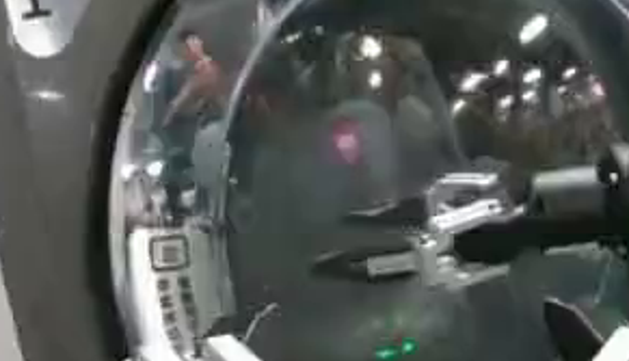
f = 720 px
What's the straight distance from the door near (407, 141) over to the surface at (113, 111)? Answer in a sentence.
The Euclidean distance from the door near (407, 141) to the surface at (113, 111) measures 22.1 cm.
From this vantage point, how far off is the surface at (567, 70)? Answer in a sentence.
From where the picture was taken, the surface at (567, 70) is about 59.7 cm away.
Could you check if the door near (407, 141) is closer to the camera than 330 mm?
no
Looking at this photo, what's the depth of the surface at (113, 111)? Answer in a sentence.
The surface at (113, 111) sits 50.8 cm from the camera.
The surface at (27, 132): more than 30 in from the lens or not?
no
